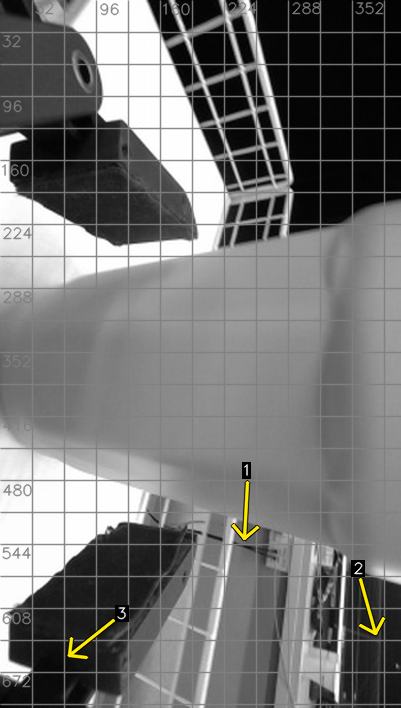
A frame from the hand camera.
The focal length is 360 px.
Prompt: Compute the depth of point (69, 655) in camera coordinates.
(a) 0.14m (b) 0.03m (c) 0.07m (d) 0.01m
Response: (c)

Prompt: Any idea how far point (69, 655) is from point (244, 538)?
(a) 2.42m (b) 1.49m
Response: (b)

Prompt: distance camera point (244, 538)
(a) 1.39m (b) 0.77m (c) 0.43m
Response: (a)

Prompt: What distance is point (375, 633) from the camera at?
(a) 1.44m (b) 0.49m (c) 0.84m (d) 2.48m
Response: (a)

